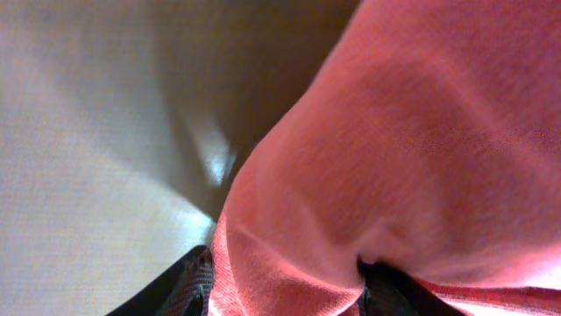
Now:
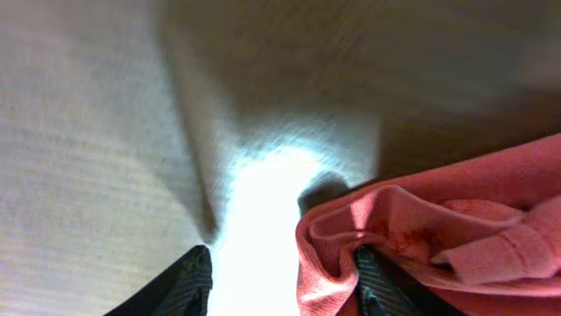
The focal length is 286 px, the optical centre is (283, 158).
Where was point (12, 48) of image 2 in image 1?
out of view
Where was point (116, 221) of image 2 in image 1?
[19, 292]
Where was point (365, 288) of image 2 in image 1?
on the gripper
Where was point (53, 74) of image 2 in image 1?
out of view
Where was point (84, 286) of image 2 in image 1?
out of view
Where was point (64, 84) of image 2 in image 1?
out of view
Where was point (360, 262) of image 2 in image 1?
on the gripper
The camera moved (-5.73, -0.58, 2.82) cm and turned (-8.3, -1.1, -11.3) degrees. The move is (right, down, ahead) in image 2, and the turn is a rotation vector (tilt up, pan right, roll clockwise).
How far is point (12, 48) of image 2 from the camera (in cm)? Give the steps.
Same point in image 1: out of view, so can't triangulate
Depth by eye ≈ 6.5 cm
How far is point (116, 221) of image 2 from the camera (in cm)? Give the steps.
Same point in image 1: (19, 292)
Lens distortion: small
With the camera's turn undone = (19, 292) rotated by (8.3, 1.1, 11.3) degrees = (24, 193)
Disparity in x = 24 - 116 = -92 px
Pixels from centre = 24 - 283 = -259 px
Depth = (focal length × move right - pixels from centre × move ahead) / disparity = (286 × (-5.73) - (-259) × 2.82) / (-92) = (-1638.78 - (-730.38)) / (-92) = -908.4 / (-92) = 9.9 cm
